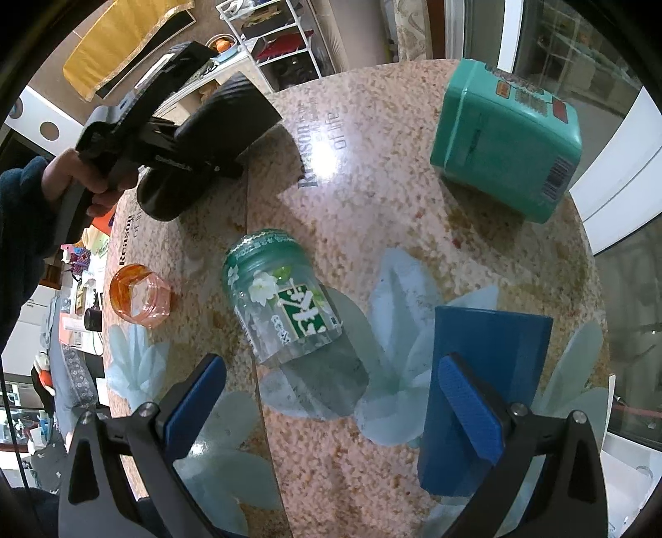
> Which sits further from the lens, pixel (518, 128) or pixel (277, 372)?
Pixel (277, 372) sits farther back.
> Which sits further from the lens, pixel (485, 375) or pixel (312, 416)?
Pixel (312, 416) sits farther back.
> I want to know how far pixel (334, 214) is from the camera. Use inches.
Pixel (334, 214) sits about 8.1 inches away.
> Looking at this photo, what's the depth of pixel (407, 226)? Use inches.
I'd estimate 7.4 inches.
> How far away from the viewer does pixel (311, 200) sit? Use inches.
It's 8.4 inches away.
